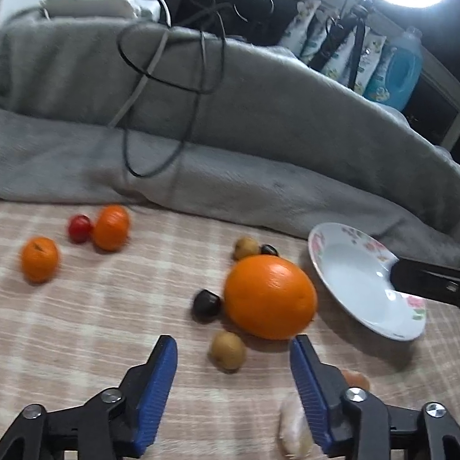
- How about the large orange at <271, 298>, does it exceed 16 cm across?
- nope
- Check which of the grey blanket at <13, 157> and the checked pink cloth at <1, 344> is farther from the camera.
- the grey blanket
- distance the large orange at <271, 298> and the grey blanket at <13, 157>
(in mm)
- 307 mm
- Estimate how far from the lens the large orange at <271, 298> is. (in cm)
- 19.0 cm
